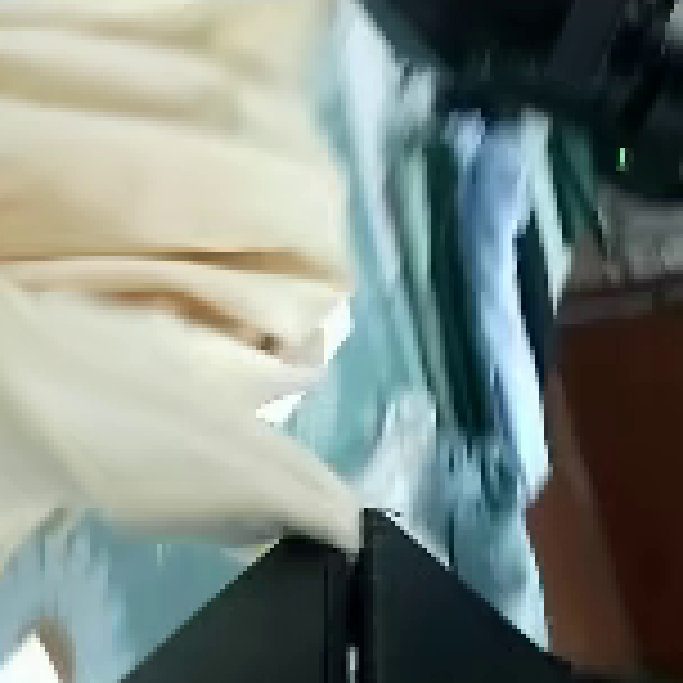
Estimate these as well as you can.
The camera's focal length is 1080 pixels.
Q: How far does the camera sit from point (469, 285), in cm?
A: About 101.1 cm.
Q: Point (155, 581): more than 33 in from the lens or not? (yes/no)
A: No.
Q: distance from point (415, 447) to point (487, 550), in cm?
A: 10.4 cm or so.
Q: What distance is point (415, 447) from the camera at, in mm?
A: Somewhere near 832 mm.
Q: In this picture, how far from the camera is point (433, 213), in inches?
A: It's roughly 39.9 in from the lens.
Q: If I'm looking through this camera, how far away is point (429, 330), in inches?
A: Close to 37.6 in.
